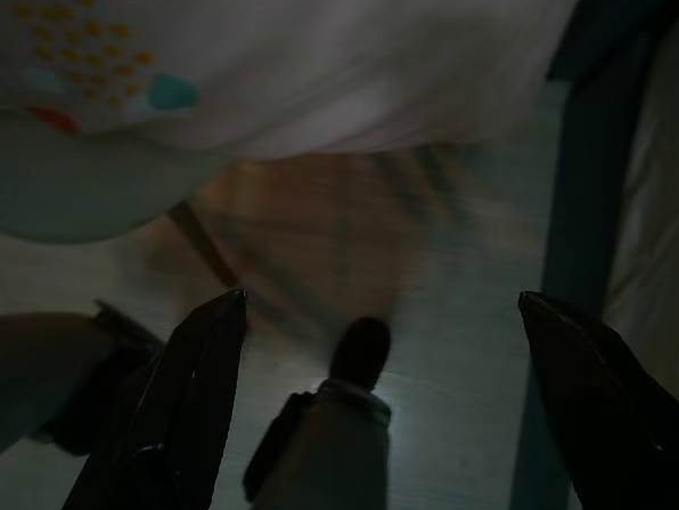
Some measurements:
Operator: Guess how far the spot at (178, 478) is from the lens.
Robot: 2.7 inches
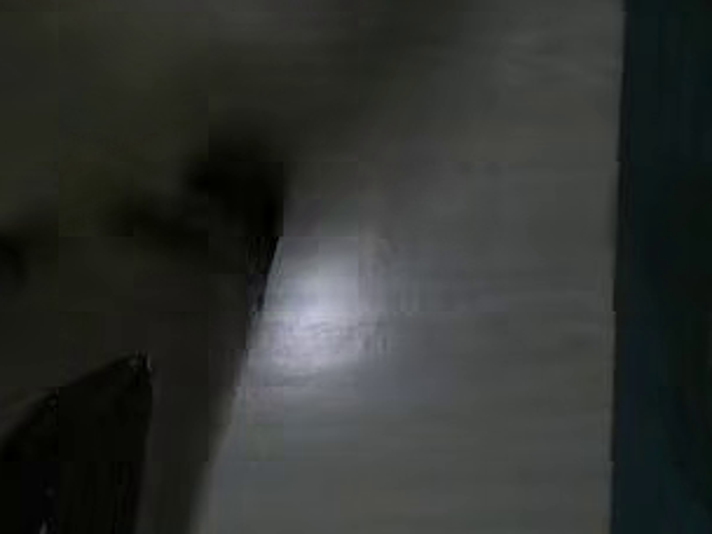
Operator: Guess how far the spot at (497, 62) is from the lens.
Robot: 23.5 inches
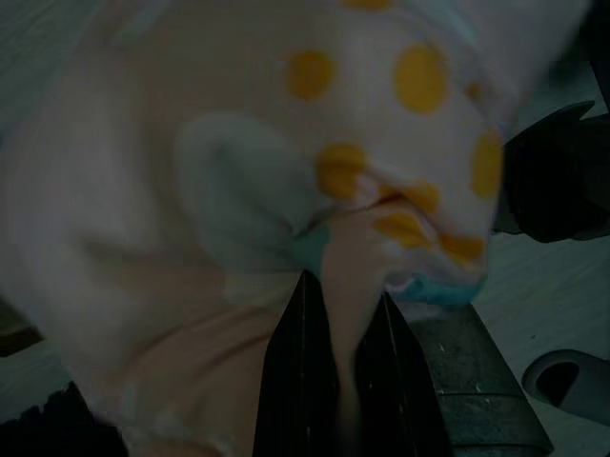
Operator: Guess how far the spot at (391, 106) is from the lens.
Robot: 3.2 inches
